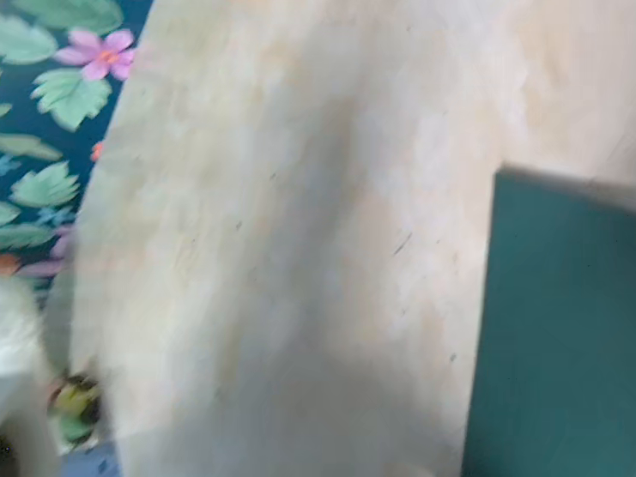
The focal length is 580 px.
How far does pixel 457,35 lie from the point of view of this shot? ~17.4 centimeters
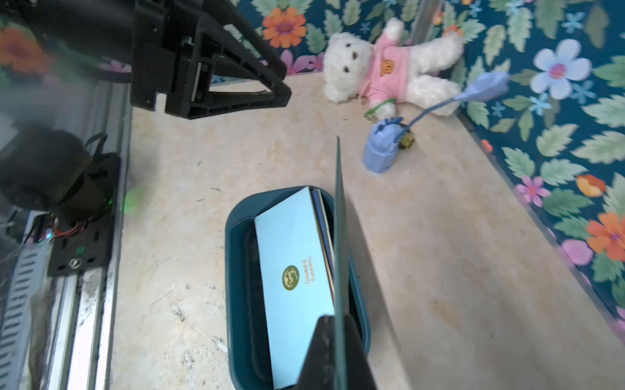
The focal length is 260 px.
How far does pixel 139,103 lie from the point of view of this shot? ~16.5 centimeters
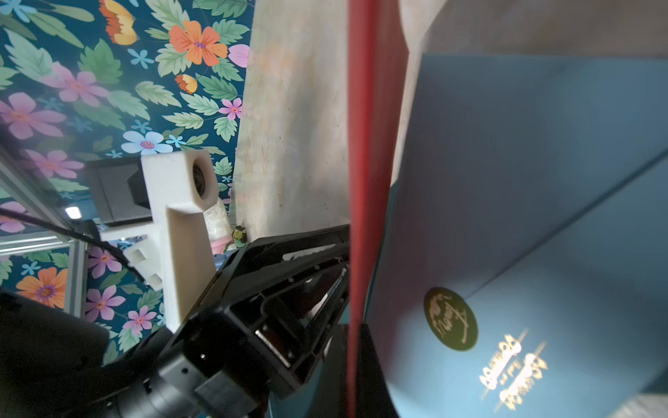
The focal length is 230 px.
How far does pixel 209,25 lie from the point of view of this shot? ~39.3 centimeters
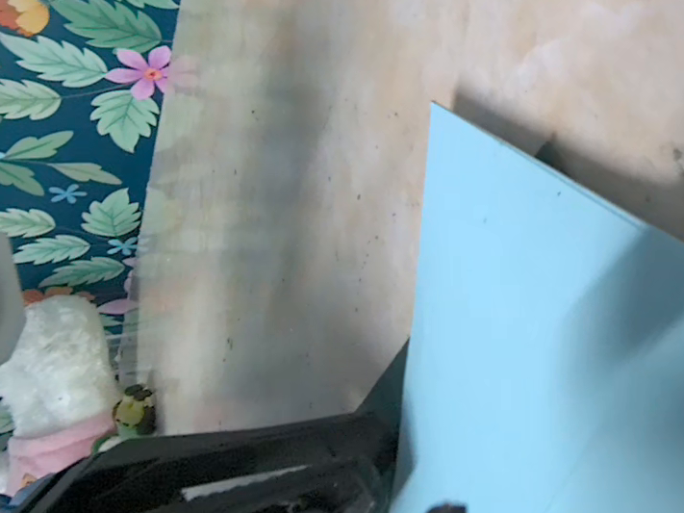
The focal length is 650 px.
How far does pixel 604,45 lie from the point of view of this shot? ~11.3 centimeters
